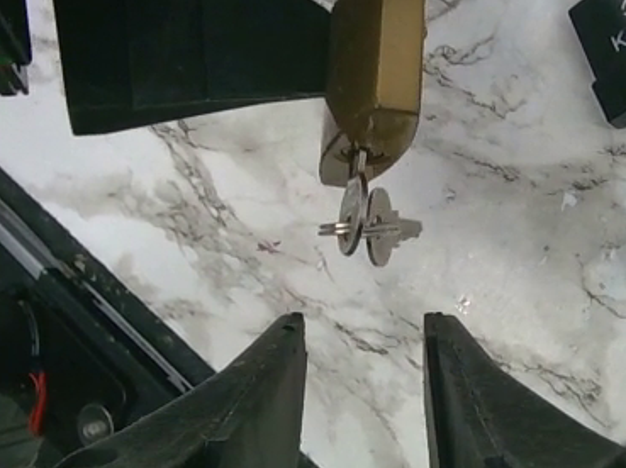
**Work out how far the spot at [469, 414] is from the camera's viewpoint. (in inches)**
Somewhere near 3.4 inches.

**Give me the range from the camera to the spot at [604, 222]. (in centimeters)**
That's 25.3 centimeters.

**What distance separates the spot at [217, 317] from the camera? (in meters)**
That's 0.365 meters.

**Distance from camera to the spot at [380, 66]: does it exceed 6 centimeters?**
Yes

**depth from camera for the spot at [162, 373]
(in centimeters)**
That's 39.0 centimeters.

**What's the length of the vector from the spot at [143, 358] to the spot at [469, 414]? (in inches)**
That's roughly 13.2 inches.

